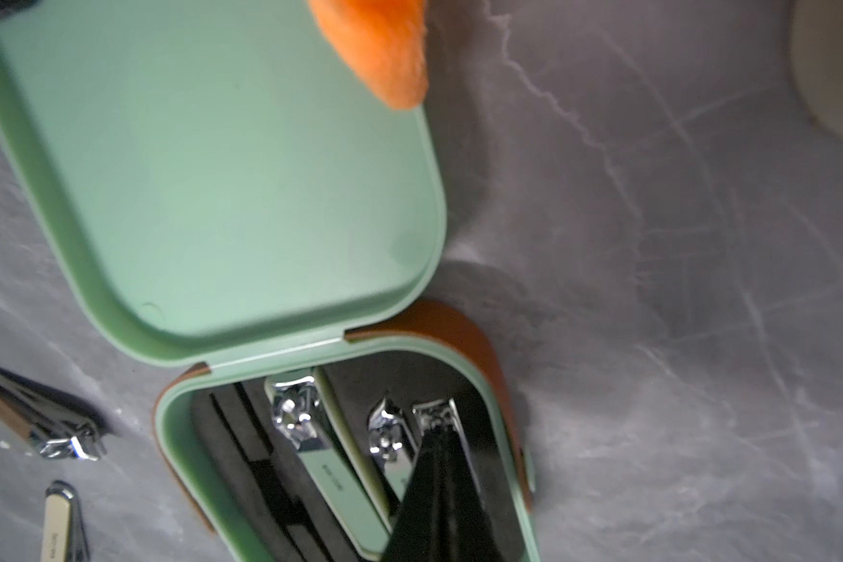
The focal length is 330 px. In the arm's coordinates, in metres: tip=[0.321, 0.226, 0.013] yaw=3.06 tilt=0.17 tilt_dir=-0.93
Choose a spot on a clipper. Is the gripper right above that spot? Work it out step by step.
Clipper: at (393, 434)
Spot straight below the gripper: (426, 443)
Offset right in the picture ≈ -0.009 m
Offset up in the picture ≈ 0.005 m
Picture right, in the arm's axes = (cos(yaw), sin(yaw)) = (cos(3.06), sin(3.06)) = (-0.997, 0.082)
Picture up, in the arm's axes = (-sin(yaw), cos(yaw)) = (-0.082, -0.997)
Move = offset right × picture right + offset up × picture up = -0.009 × (-0.997, 0.082) + 0.005 × (-0.082, -0.997) = (0.009, -0.006) m
New position = tip + move = (0.321, 0.226) + (0.009, -0.006) = (0.330, 0.220) m
Distance to move = √(0.009² + (-0.006)²) = 0.011 m
Lined up (within 0.02 m)? 0.011 < 0.02, so yes
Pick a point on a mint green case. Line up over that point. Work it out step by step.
Mint green case: at (173, 434)
Spot straight below the gripper: (426, 443)
Offset right in the picture ≈ -0.075 m
Offset up in the picture ≈ 0.003 m
Picture right, in the arm's axes = (cos(yaw), sin(yaw)) = (cos(3.06), sin(3.06)) = (-0.997, 0.082)
Picture up, in the arm's axes = (-sin(yaw), cos(yaw)) = (-0.082, -0.997)
Move = offset right × picture right + offset up × picture up = -0.075 × (-0.997, 0.082) + 0.003 × (-0.082, -0.997) = (0.075, -0.009) m
New position = tip + move = (0.321, 0.226) + (0.075, -0.009) = (0.396, 0.217) m
Distance to move = √(0.075² + (-0.009)²) = 0.076 m
Already lined up (within 0.02 m)? 0.076 ≥ 0.02, so no
